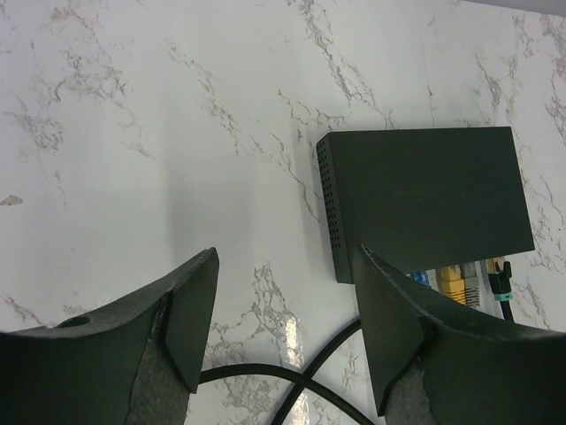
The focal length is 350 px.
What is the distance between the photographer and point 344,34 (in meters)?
0.270

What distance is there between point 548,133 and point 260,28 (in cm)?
27.9

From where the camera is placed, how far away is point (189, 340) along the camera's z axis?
0.352ft

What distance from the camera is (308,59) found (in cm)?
25.8

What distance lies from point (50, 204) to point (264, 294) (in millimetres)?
138

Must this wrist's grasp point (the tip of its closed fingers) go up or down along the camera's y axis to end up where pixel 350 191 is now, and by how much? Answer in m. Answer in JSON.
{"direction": "up", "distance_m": 0.033}

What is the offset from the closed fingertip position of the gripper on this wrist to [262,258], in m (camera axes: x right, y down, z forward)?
(-0.015, 0.011, 0.080)

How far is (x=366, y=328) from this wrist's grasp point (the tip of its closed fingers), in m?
0.044

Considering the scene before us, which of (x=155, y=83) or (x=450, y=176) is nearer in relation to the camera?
(x=155, y=83)

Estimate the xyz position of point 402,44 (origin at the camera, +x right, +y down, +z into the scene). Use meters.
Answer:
(0.095, -0.140, 0.285)

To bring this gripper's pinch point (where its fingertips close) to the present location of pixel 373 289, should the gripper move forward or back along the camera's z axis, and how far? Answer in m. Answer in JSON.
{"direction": "back", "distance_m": 0.033}

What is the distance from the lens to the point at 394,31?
0.934 feet

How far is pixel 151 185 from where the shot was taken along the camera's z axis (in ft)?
0.709

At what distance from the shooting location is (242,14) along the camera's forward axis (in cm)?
24.8

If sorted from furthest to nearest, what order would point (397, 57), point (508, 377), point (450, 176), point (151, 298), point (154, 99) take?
1. point (397, 57)
2. point (450, 176)
3. point (154, 99)
4. point (151, 298)
5. point (508, 377)

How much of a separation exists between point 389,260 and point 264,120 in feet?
0.417

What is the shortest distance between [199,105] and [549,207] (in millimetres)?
311

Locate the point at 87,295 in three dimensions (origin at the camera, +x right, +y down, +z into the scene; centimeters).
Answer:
(-11.5, 4.7, 19.8)

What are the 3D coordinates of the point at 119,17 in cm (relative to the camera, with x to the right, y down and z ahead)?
(-11.0, -12.8, 22.4)

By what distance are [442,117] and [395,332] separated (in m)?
0.244

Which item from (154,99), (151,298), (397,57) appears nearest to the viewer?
(151,298)

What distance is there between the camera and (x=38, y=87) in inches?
8.08

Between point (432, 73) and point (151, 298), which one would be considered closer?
point (151, 298)

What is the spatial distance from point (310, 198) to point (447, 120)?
14.2 cm

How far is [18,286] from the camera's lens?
19.0cm

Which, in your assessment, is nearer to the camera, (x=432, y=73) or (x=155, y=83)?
(x=155, y=83)

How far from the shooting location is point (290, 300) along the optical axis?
0.231 m
